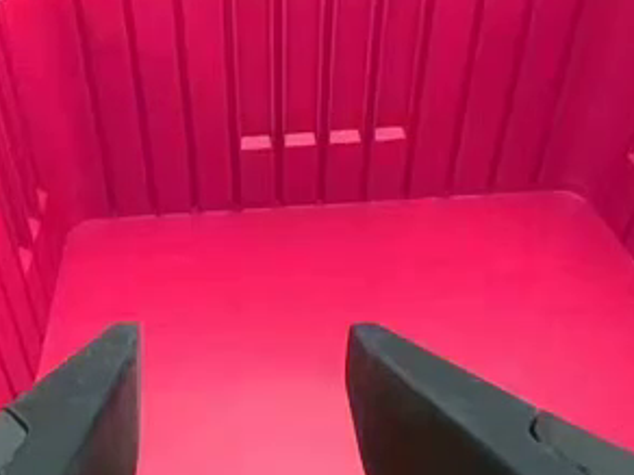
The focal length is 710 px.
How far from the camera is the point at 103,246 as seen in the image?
19.26 inches

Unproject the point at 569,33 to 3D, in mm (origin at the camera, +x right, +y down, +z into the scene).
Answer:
(155, -129, 481)

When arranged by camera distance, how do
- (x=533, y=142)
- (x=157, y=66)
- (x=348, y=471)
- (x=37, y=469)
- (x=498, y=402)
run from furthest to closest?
(x=533, y=142) > (x=157, y=66) > (x=348, y=471) > (x=498, y=402) > (x=37, y=469)

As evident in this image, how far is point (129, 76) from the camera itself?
1.470ft

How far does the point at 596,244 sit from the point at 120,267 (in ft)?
1.05

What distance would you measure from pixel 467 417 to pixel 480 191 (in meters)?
0.48

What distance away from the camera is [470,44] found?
1.558 ft

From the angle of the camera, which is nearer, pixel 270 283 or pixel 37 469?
pixel 37 469

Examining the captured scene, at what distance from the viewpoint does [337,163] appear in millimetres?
513

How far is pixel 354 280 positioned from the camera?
0.47 metres

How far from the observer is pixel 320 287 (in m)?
0.47

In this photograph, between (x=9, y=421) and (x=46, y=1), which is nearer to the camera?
(x=9, y=421)

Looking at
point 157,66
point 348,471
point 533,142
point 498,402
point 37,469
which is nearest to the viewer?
point 37,469

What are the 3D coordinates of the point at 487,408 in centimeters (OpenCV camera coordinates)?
(1.7, 1.8, 8.0)

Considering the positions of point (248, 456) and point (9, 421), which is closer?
point (9, 421)

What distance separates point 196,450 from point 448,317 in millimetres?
177

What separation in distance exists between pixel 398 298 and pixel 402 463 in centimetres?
37.8

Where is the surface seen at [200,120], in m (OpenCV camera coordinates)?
(-0.080, -0.081, 0.476)

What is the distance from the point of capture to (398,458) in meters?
0.09

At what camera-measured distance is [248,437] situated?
0.38 m

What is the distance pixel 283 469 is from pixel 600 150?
310 mm

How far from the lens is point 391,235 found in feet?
1.67

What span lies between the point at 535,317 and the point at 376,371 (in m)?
0.38
